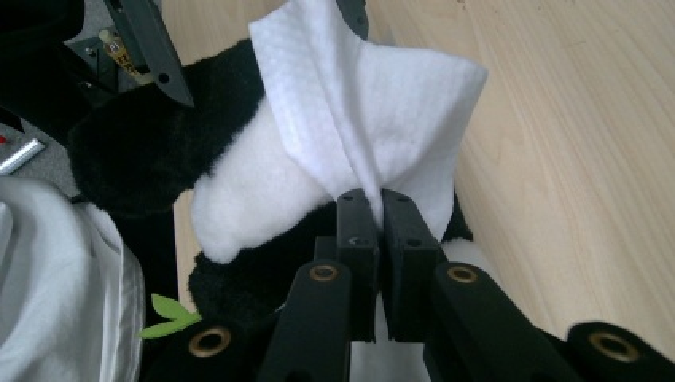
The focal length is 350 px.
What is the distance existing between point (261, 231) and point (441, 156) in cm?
7.9

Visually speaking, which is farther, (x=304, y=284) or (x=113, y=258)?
(x=113, y=258)

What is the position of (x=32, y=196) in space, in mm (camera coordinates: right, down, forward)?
(-291, 5, 327)

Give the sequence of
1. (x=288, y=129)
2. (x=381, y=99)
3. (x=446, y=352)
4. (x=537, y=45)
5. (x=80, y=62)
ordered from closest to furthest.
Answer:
1. (x=446, y=352)
2. (x=381, y=99)
3. (x=288, y=129)
4. (x=537, y=45)
5. (x=80, y=62)

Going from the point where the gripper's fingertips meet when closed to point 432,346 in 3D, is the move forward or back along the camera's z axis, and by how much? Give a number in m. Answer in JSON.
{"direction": "back", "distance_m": 0.042}

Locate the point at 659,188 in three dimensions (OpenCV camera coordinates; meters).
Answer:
(0.205, -0.001, 0.219)

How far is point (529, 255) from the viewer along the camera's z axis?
0.216 metres

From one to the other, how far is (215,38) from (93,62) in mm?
1188

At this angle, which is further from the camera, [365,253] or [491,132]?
[491,132]

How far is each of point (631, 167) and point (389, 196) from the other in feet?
0.702

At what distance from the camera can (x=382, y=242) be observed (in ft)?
0.314

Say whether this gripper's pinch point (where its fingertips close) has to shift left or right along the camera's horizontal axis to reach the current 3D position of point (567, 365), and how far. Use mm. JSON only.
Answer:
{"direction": "right", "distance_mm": 22}

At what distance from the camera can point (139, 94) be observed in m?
0.131

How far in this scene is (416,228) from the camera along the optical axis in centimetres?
8.2

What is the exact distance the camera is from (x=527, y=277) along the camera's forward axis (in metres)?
0.211

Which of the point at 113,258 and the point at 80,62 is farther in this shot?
the point at 80,62

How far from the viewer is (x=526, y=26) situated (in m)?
0.273

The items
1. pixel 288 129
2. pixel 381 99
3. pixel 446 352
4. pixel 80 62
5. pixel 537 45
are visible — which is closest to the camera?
pixel 446 352

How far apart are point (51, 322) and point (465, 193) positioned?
0.314m

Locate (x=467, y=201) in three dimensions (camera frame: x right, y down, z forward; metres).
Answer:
(0.087, 0.007, 0.232)

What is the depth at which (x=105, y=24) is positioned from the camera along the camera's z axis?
126.9 cm

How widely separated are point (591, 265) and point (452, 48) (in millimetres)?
183

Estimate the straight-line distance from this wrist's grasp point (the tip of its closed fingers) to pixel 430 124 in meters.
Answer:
0.039

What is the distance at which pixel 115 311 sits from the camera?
291mm

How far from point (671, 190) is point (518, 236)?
10.0 cm

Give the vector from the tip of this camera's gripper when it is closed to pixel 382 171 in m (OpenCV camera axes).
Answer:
(0.007, -0.014, 0.010)

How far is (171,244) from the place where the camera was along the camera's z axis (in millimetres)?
355
